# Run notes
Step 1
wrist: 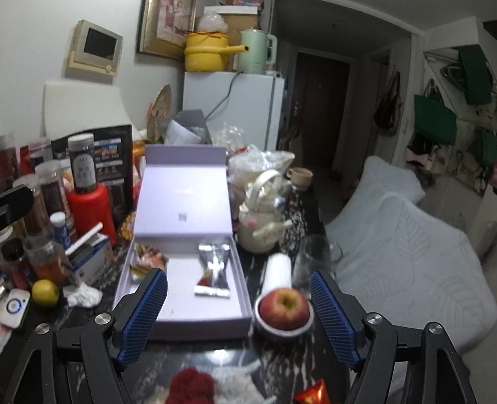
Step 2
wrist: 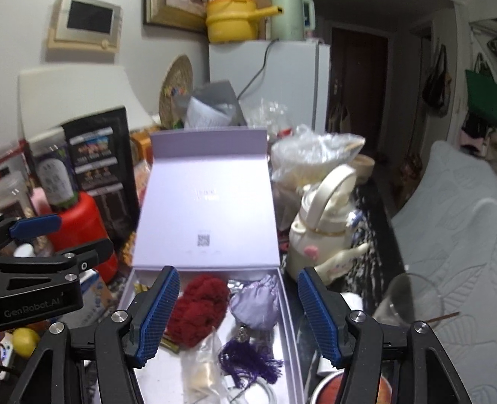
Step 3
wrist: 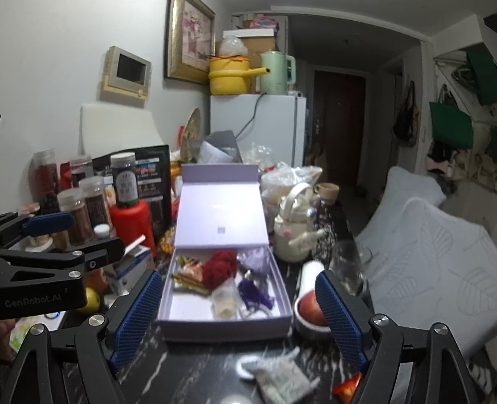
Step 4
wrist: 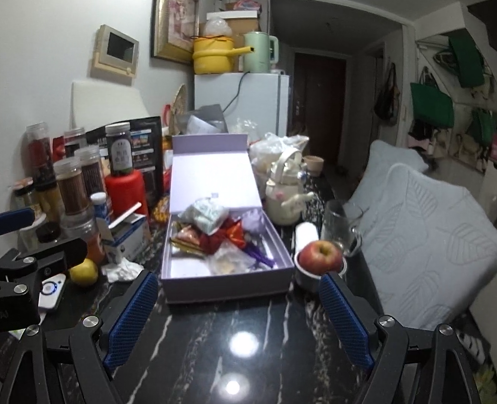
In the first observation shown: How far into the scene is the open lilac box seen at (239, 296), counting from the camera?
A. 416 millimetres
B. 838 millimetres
A
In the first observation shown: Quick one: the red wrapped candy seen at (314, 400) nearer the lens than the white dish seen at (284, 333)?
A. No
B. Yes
B
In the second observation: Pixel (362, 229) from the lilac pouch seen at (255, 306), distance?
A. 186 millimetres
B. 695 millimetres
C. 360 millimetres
C
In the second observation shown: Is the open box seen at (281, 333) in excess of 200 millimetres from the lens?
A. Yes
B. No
A
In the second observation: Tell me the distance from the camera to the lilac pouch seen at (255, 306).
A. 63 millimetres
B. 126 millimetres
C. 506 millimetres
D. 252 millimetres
D
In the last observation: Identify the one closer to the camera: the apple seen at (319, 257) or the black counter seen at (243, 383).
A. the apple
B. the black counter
B
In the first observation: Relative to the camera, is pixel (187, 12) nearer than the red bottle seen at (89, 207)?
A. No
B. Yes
A
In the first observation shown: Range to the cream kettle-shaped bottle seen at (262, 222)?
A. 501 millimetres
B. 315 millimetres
A
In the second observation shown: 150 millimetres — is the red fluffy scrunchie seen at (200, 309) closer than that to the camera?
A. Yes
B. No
B
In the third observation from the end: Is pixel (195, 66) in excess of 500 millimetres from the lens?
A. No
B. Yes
B
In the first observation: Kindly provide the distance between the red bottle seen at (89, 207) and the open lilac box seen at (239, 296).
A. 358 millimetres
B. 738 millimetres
A
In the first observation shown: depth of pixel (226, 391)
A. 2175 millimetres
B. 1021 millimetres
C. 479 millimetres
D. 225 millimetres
D
